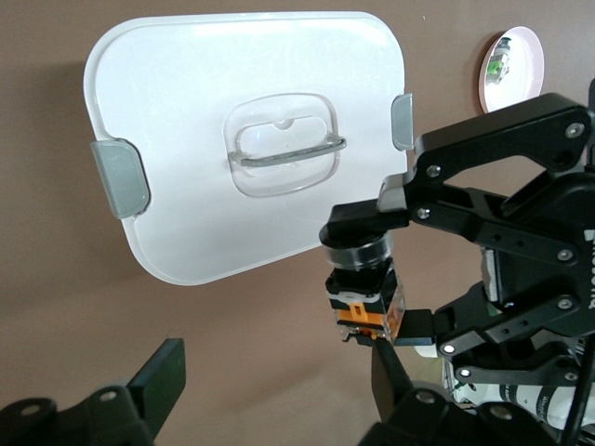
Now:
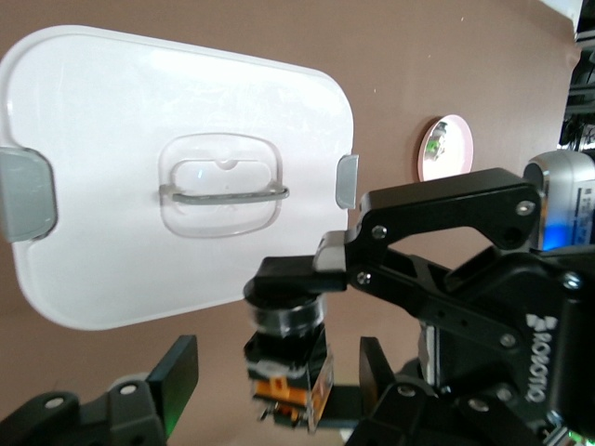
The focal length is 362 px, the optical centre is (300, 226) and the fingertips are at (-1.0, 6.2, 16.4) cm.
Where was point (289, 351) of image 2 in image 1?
[363, 282]
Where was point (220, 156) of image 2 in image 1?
[277, 117]
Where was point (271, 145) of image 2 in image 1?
[324, 98]
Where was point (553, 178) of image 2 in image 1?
out of view
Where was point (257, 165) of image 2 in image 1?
[313, 120]
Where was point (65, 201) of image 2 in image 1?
[154, 179]
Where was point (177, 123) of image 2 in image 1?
[234, 92]
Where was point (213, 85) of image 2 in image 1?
[261, 50]
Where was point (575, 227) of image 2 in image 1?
out of view
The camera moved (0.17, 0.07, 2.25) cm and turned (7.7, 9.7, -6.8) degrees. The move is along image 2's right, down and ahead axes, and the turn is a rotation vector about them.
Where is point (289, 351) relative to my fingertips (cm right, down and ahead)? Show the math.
Match in image 1: (363, 282)
Lens distortion: small
Corrected for the turn = (363, 282) rotated by (-7.7, -9.7, 6.8) degrees = (292, 336)
Parallax in y = 336 − 351 = -15 px
Pixels from centre = 336 − 226 = 110 px
Depth = (focal length × move down − pixels from centre × move ahead) ÷ parallax = (362 × 0.07 − 110 × 2.25) ÷ (-15) = (25.34 − 247.5) ÷ (-15) = -222.16 ÷ (-15) = 14.8 cm
Right of the camera = (x − centre x) × depth ÷ focal length = (289 − 300) × 14.8 ÷ 362 = -0.4 cm
Down from the camera = (y − centre y) × depth ÷ focal length = (351 − 226) × 14.8 ÷ 362 = 5.1 cm
Offset = (right, down, depth) − fingertips = (-0.4, 5.1, 14.8) − (-1.0, 6.2, 16.4) = (0.6, -1.1, -1.6) cm
Would closing now pinch that exact spot? maybe
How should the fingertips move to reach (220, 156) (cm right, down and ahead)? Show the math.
Match in image 1: (277, 117)
Lens distortion: small
Corrected for the turn = (277, 117) rotated by (-7.7, -9.7, 6.8) degrees = (226, 161)
Parallax in x = 226 − 220 = 6 px, too small to triangulate
Estimated depth ≈ 32.9 cm
Right of the camera = (x − centre x) × depth ÷ focal length = (220 − 300) × 32.9 ÷ 362 = -7.3 cm
Down from the camera = (y − centre y) × depth ÷ focal length = (156 − 226) × 32.9 ÷ 362 = -6.4 cm
Offset = (right, down, depth) − fingertips = (-7.3, -6.4, 32.9) − (-1.0, 6.2, 16.4) = (-6.3, -12.6, 16.5) cm
Would closing now pinch that exact spot? no
